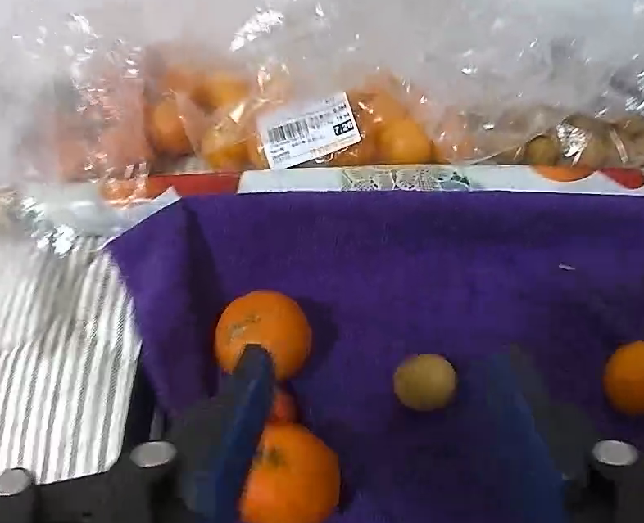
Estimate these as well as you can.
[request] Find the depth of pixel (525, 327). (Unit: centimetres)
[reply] 23 centimetres
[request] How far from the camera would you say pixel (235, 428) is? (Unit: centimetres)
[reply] 9 centimetres
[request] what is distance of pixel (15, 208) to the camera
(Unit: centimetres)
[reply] 26 centimetres
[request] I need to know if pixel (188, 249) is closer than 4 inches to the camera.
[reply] nope
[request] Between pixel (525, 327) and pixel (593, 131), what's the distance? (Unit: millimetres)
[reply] 160 millimetres
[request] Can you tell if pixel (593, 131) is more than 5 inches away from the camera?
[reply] yep
